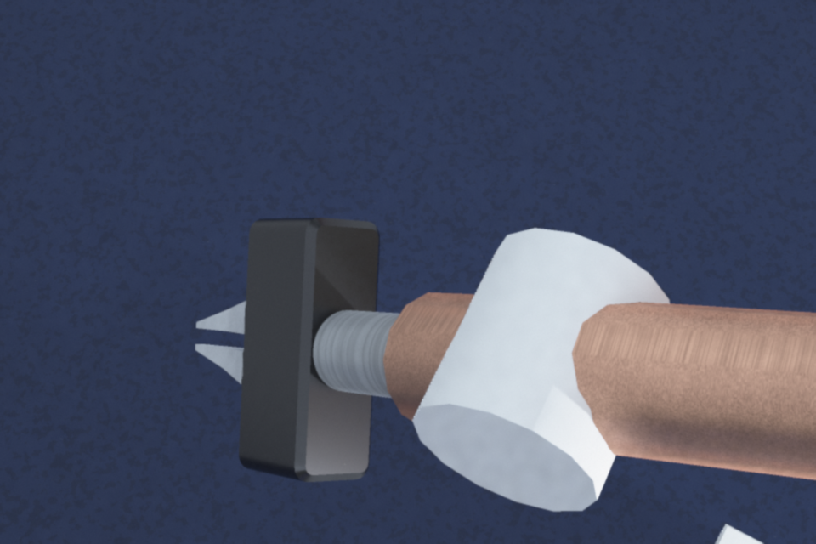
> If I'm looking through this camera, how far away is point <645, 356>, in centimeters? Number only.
56
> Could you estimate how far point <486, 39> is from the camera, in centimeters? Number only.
228
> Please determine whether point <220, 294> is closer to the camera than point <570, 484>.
No
